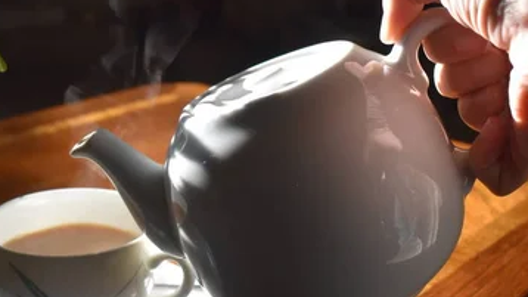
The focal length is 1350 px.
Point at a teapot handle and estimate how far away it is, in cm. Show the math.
Pixel: (419, 74)
Edges: (412, 22), (465, 191)
Size in the image = √((465 - 412)² + (191 - 22)²) = 177 px
Physical size ≈ 8.8 cm
Distance = focal length · physical size / size in the image = 1350 · 8.8 / 177 = 67.1 cm
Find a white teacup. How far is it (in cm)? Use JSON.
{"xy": [74, 278], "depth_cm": 70.7}
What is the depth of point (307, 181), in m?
0.618
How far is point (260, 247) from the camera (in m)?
0.625
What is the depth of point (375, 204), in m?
0.624
